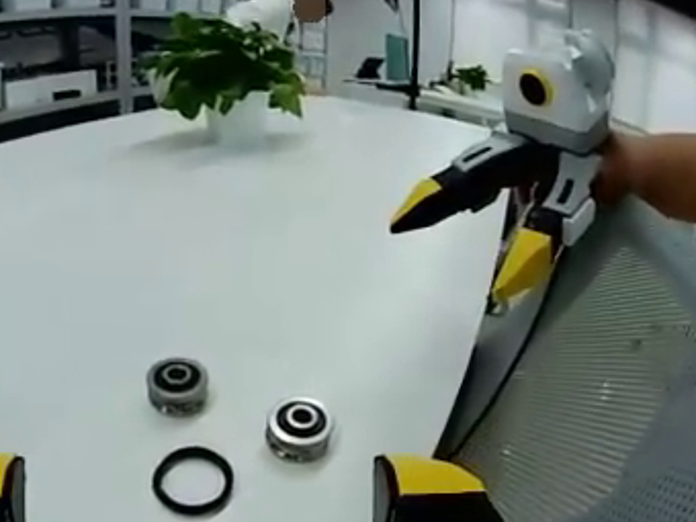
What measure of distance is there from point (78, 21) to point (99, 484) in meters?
2.877

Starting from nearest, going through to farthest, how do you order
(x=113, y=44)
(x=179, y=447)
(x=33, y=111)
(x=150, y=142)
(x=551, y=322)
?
(x=179, y=447) → (x=551, y=322) → (x=150, y=142) → (x=33, y=111) → (x=113, y=44)

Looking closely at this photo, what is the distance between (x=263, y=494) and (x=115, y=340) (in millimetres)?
178

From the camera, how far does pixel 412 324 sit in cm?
39.8

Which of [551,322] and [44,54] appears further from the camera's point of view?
[44,54]

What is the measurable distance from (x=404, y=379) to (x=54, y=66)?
120.82 inches

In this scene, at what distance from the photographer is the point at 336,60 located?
5.316 meters

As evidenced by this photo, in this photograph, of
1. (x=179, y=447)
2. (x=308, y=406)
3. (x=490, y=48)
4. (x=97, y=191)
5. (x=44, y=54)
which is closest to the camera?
(x=179, y=447)

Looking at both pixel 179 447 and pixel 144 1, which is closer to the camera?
pixel 179 447

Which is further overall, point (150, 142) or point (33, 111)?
point (33, 111)

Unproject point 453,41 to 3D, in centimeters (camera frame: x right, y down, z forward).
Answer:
(153.2, -272.4, 498.6)

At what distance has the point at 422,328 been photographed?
39.6 centimetres

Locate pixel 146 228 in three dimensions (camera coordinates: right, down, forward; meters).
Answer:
(-0.248, -0.042, 0.494)

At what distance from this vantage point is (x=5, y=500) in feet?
0.201

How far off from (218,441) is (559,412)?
219mm

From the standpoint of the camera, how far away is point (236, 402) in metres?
0.277

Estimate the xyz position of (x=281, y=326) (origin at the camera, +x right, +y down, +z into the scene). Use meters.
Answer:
(-0.056, 0.056, 0.364)

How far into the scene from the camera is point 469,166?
305 millimetres

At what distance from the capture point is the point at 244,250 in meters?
0.475

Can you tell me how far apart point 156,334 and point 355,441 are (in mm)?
180

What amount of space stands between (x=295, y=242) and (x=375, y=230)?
121 millimetres

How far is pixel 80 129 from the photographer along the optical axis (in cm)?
100.8

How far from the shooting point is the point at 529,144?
0.964 feet
